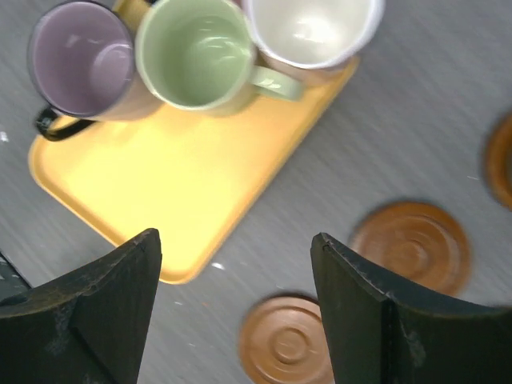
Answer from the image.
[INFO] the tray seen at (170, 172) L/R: Left
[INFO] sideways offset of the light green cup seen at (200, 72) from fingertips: Left: 1.5 inches
